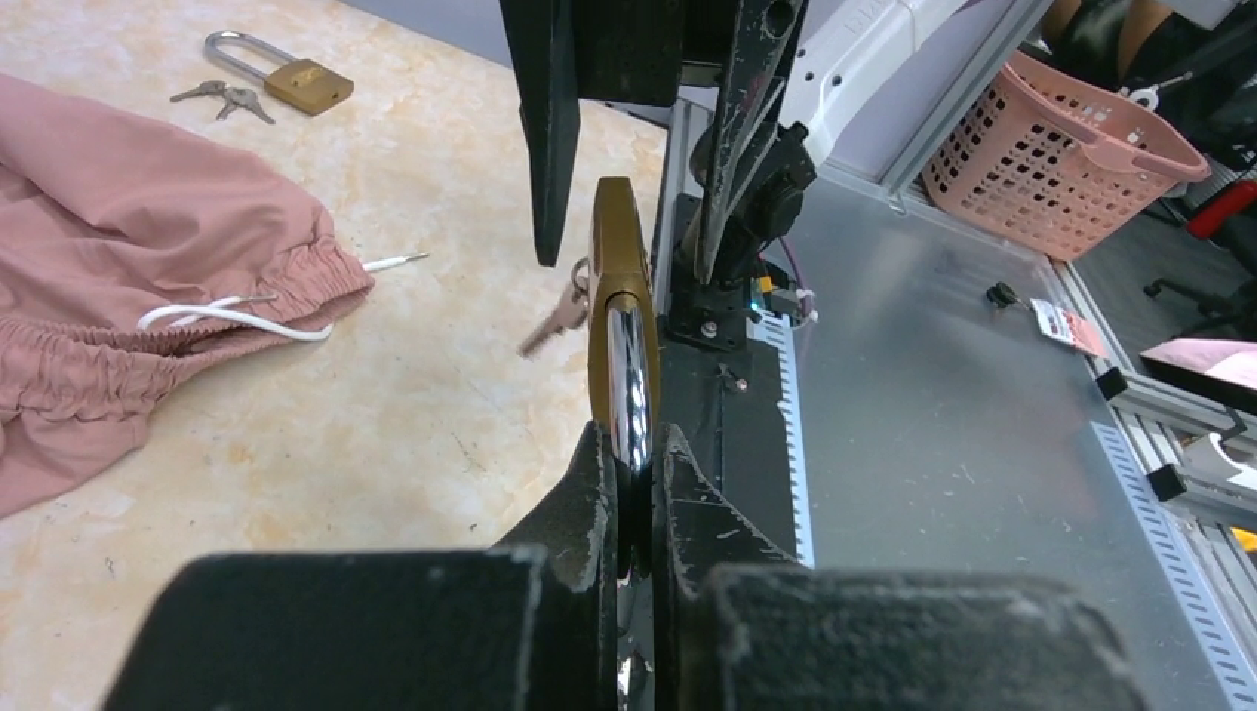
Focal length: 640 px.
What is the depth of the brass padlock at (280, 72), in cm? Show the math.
True size: about 12.7 cm
Edge pixels: (208, 36), (339, 101)
Apparent size = sqrt((339 - 208)^2 + (101 - 36)^2) = 146 px
Distance = focal length * true size / apparent size = 640 * 12.7 / 146 = 55.7 cm
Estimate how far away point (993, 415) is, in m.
0.588
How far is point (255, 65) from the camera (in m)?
0.544
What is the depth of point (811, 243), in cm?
67.2
